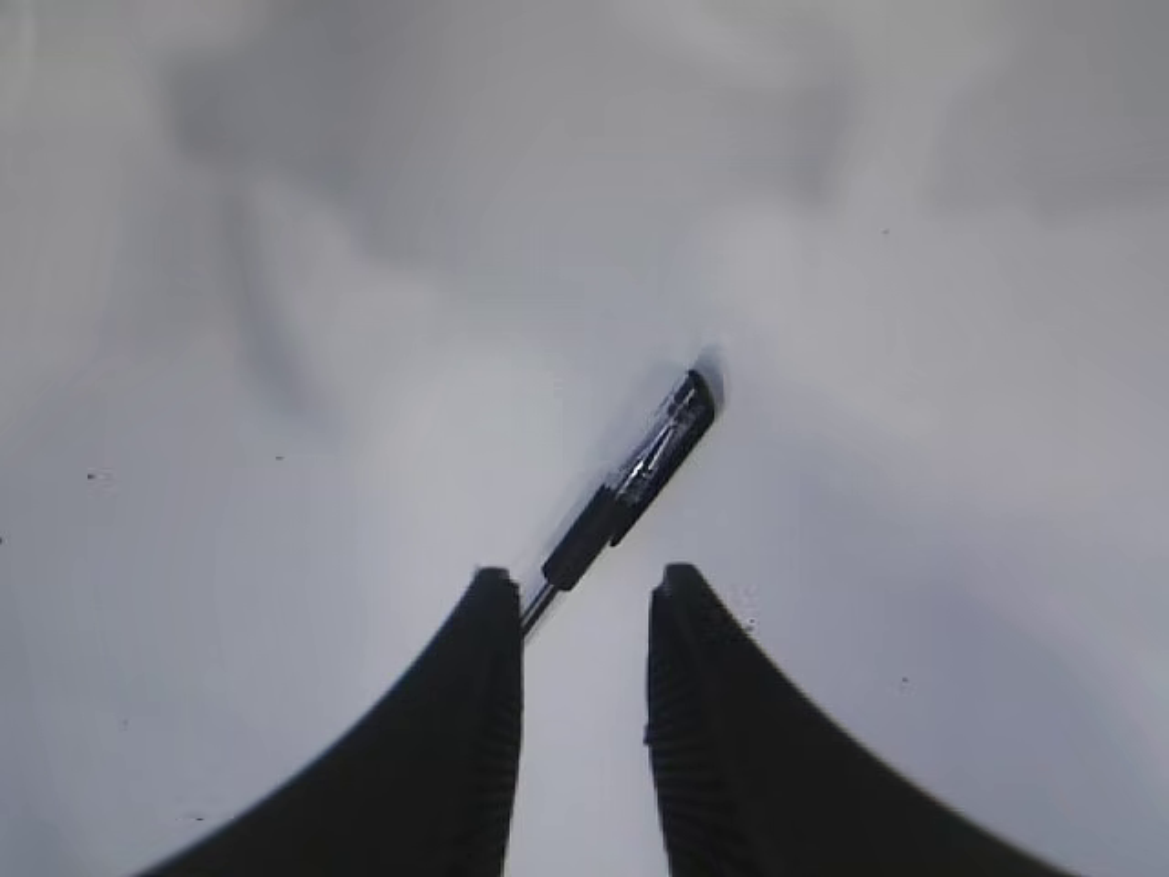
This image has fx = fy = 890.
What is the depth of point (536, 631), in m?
0.252
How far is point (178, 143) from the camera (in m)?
0.239
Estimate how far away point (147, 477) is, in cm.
26.5
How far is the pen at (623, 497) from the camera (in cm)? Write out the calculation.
True size ≈ 1.3 cm
Edge pixels: (603, 483), (643, 512)
Apparent size = √((643 − 603)² + (512 − 483)²) = 49 px
Distance from the camera = focal length × true size / apparent size = 890 × 1.3 / 49 = 23.6 cm
